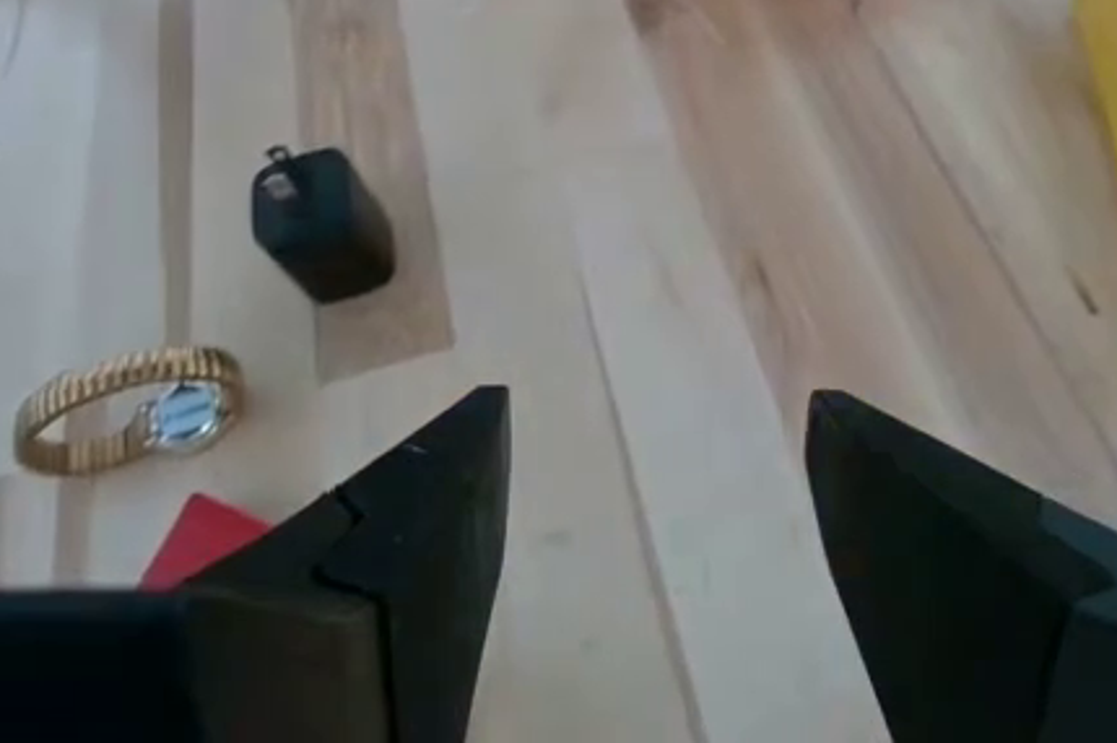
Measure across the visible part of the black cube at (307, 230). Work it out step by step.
Real span ≈ 3.5 cm
Edges: (271, 256), (367, 189)
Span in the image = √((367 - 271)² + (256 - 189)²) = 117 px
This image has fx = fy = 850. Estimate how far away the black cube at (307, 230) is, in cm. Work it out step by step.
Depth = focal length · real span / span in the image = 850 · 3.5 / 117 = 25.4 cm
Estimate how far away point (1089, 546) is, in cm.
6.6
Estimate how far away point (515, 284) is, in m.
0.274
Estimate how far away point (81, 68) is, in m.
0.363
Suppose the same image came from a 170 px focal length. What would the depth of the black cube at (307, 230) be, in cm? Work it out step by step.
Depth = focal length · real span / span in the image = 170 · 3.5 / 117 = 5.1 cm
